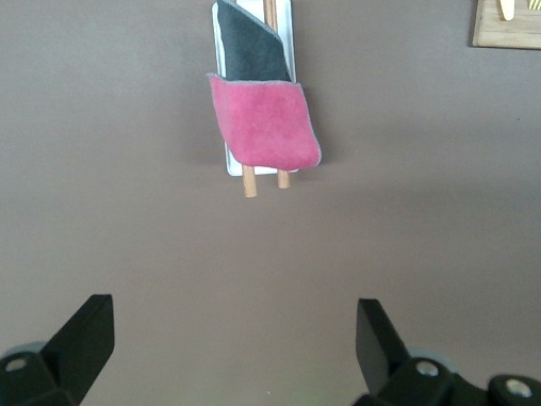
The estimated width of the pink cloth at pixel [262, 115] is 4.5 inches.
